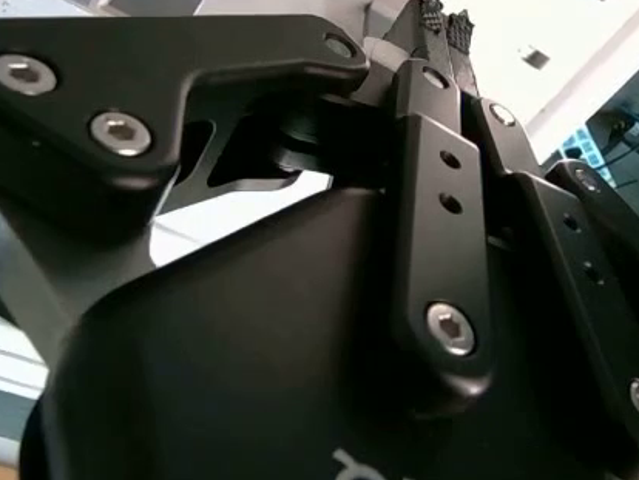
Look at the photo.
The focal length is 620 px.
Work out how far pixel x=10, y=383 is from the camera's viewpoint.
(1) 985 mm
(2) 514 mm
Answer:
(2)
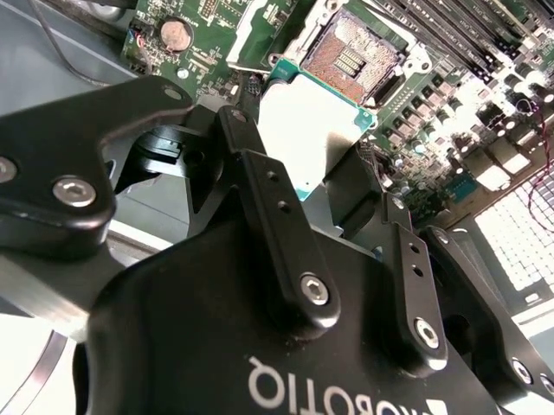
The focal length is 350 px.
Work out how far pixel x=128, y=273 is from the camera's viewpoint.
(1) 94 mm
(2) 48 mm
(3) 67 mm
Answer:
(3)
